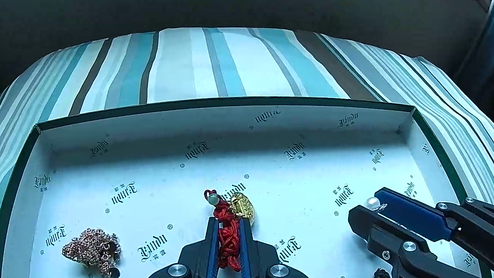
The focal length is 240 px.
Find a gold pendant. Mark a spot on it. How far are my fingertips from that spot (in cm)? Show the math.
Where the fingertips would meet: pixel (228, 229), depth ≈ 13.1 cm
Gold pendant: pixel (240, 206), depth ≈ 13.4 cm
Forward = object depth − fingertip depth = 13.4 − 13.1 = 0.3 cm
Right of the fingertips ≈ 0.7 cm
Down from the fingertips ≈ -1.3 cm
Straight-line distance = √(forward² + right² + down²) = √(0.3² + 0.7² + (-1.3)²) = 1.5 cm
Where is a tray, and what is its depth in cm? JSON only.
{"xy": [132, 173], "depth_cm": 15.3}
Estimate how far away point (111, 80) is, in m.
0.238
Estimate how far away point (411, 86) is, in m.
0.292
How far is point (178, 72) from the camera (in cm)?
22.8
